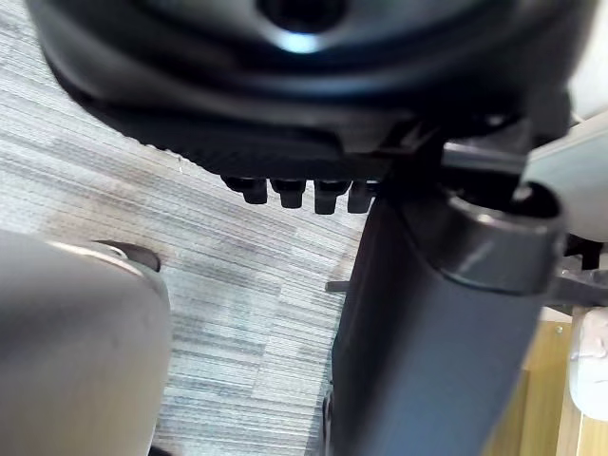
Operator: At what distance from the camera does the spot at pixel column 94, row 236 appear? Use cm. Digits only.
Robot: 45.4
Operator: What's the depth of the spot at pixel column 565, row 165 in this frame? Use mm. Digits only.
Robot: 492
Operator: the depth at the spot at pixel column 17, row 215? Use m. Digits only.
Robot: 0.416
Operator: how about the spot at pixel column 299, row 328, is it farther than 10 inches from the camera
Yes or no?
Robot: Yes.
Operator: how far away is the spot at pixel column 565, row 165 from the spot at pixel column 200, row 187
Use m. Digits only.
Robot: 0.651
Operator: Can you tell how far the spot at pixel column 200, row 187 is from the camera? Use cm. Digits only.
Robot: 52.0
